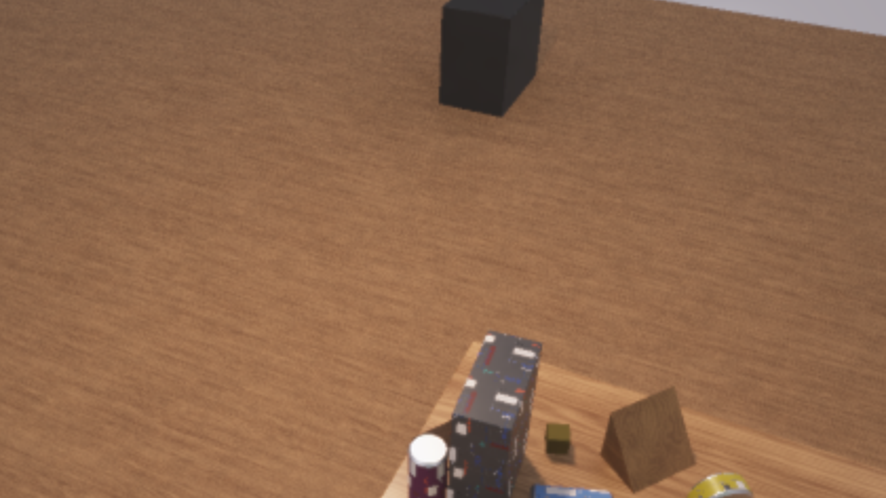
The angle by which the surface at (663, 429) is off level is 50 degrees.
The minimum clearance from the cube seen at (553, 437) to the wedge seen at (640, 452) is 5 centimetres.
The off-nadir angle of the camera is 53 degrees.
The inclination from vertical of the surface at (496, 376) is 90 degrees.
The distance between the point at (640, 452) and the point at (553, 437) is 13 centimetres.
